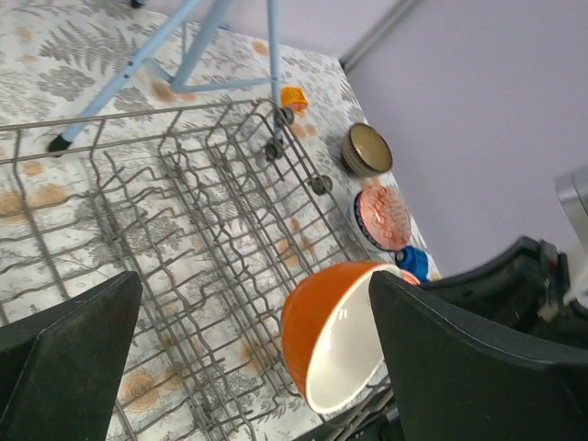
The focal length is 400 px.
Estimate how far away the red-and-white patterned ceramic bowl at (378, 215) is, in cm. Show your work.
True size ≈ 11.7 cm
Edges: (365, 188), (396, 250)
Size in pixels = √((396 − 365)² + (250 − 188)²) = 69 px
Distance = focal length × true size ÷ size in pixels = 400 × 11.7 ÷ 69 = 67.8 cm
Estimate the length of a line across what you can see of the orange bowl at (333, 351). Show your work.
True size ≈ 10.4 cm
Edges: (314, 411), (349, 262)
Size in pixels = √((349 − 314)² + (411 − 262)²) = 153 px
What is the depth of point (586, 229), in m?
0.219
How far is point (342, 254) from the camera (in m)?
0.673
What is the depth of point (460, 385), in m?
0.083
